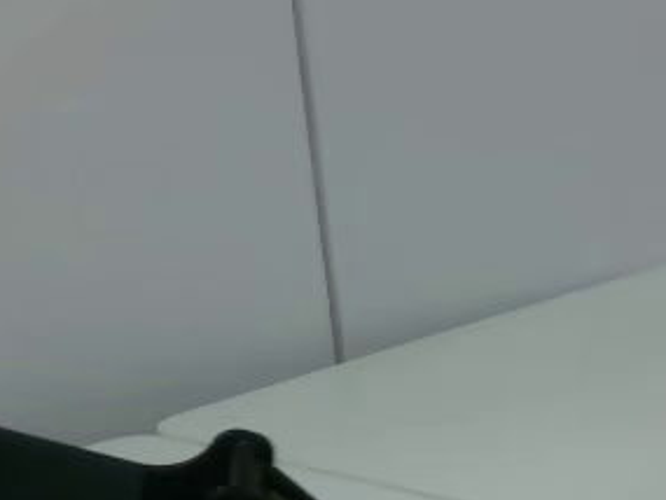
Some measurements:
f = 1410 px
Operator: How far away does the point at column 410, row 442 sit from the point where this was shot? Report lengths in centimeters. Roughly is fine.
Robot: Roughly 76 cm.
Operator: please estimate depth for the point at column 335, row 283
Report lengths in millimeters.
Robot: Roughly 997 mm.
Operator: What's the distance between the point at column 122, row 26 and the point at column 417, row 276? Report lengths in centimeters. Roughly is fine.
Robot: Roughly 29 cm.
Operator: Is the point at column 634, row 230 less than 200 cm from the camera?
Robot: Yes.
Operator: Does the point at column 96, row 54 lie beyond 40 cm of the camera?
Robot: Yes.
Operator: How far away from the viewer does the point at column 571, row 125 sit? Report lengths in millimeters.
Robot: Roughly 1109 mm.
